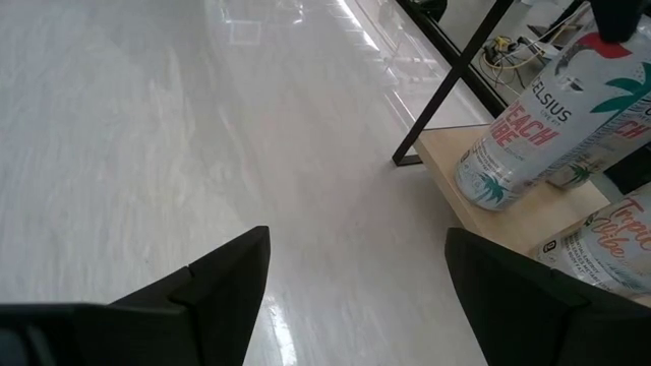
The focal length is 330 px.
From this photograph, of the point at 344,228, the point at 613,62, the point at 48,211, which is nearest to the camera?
the point at 613,62

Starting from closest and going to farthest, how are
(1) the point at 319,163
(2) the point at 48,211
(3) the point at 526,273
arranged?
1. (3) the point at 526,273
2. (2) the point at 48,211
3. (1) the point at 319,163

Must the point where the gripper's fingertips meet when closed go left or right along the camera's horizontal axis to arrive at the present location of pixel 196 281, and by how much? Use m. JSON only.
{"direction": "left", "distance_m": 0.037}

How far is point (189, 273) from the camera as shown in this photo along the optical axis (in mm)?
71

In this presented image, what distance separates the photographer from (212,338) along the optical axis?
0.066m

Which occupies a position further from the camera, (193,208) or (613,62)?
(193,208)

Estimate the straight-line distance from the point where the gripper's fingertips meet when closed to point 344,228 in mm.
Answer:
172

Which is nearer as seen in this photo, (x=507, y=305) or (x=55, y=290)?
(x=507, y=305)

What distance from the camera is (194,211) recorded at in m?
0.245

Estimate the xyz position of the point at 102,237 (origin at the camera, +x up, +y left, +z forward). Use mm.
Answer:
(-35, 148, 213)

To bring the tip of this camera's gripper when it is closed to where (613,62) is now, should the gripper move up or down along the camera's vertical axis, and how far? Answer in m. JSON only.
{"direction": "up", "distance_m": 0.087}

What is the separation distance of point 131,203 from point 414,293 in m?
0.223

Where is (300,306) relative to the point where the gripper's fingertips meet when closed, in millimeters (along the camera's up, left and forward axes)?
(-66, 30, 119)

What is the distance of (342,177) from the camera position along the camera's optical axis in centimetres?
31.5

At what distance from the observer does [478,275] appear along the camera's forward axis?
8.7 centimetres

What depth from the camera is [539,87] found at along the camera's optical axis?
0.224 meters

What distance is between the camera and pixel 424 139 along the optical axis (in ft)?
1.026

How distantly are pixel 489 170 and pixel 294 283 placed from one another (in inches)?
6.95

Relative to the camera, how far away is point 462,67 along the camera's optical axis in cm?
25.9

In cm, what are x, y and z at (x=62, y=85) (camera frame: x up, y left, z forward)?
(8.2, 22.3, 27.3)

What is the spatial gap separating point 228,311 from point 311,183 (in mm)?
227

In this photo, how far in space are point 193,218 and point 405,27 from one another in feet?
1.626

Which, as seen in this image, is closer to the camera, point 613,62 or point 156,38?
point 613,62

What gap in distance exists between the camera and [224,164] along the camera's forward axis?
28.0cm

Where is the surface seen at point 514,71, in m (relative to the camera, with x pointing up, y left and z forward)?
(0.968, -1.599, 2.821)

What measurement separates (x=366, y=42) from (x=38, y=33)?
15.11 inches

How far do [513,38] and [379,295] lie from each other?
12.406ft
